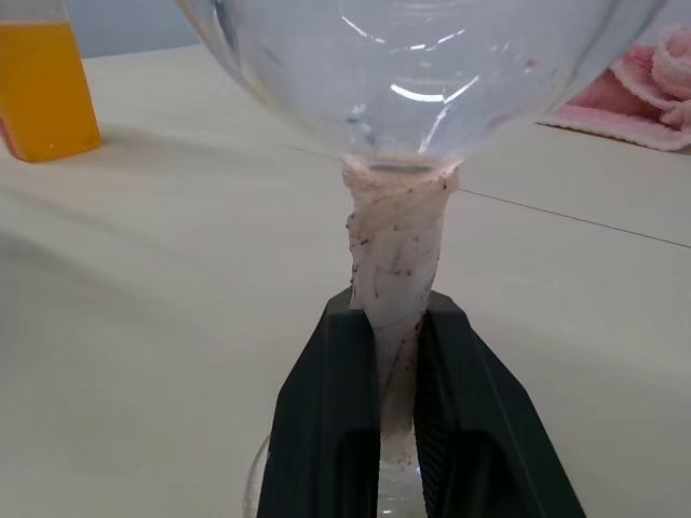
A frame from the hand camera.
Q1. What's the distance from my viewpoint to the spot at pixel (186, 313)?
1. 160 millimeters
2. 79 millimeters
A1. 1

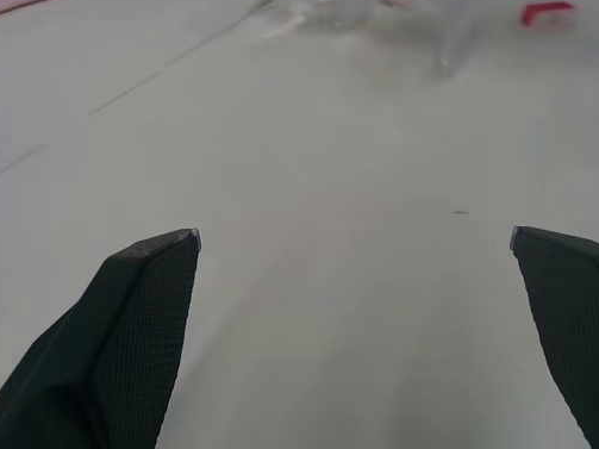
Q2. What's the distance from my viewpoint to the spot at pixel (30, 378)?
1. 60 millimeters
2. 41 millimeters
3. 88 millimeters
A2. 1

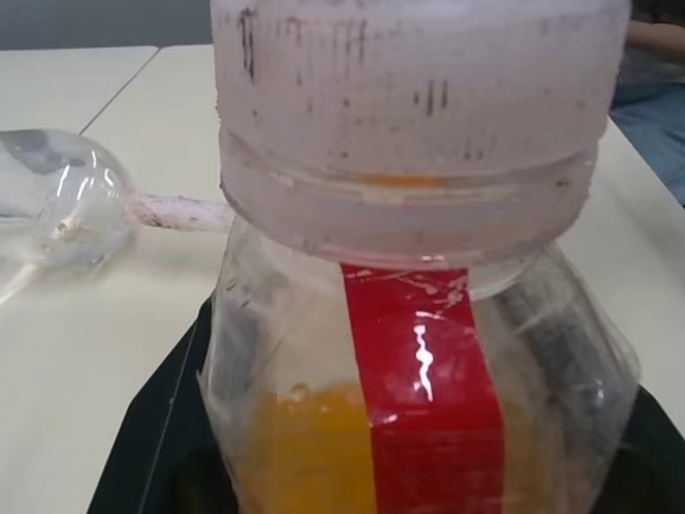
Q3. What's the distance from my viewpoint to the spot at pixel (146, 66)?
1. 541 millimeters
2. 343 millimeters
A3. 1

